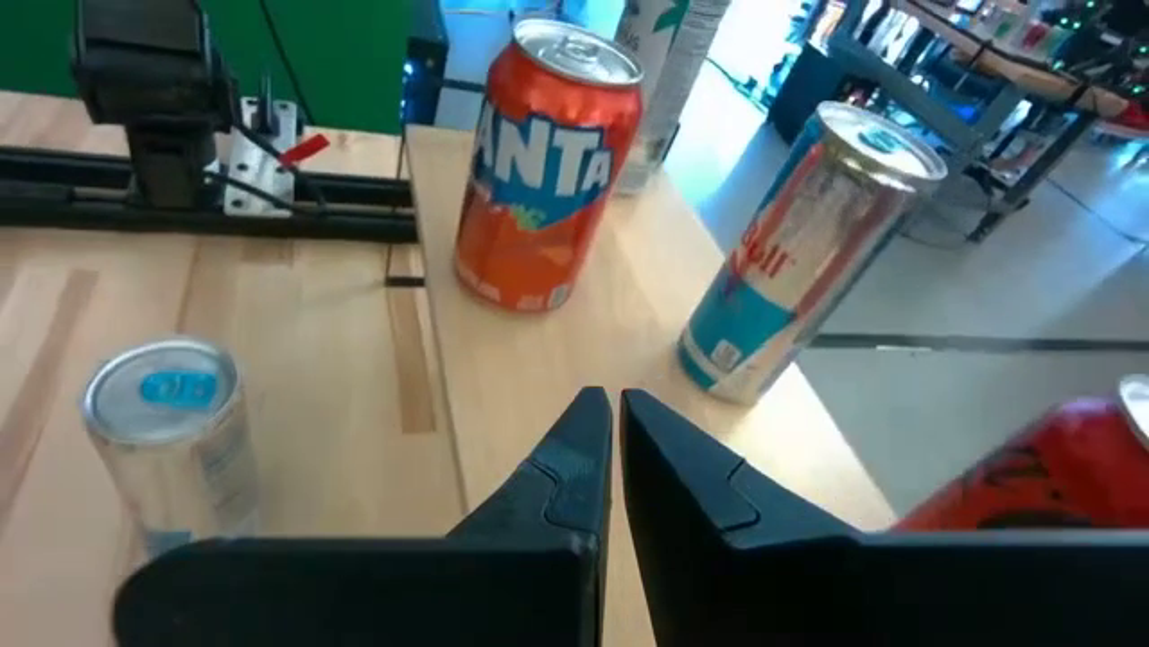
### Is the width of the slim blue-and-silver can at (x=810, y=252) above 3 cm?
Yes.

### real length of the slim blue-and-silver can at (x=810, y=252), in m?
0.138 m.

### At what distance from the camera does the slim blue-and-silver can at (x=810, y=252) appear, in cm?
22.6 cm.

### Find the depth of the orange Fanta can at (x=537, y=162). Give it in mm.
229 mm.

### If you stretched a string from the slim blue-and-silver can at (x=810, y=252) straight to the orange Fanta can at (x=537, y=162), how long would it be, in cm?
11.2 cm.

